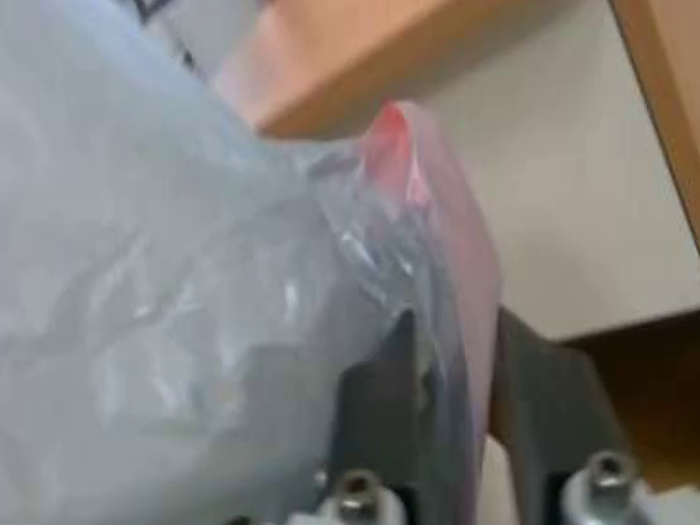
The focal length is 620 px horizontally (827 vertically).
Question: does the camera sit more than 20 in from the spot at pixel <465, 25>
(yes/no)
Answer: No.

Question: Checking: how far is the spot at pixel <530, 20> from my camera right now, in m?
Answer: 0.254 m.

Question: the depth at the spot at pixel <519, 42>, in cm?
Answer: 26.1 cm.

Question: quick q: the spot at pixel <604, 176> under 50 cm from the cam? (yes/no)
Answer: Yes.

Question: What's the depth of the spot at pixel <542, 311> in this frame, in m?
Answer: 0.351 m.

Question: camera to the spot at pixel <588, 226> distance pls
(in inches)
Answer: 11.9 in.

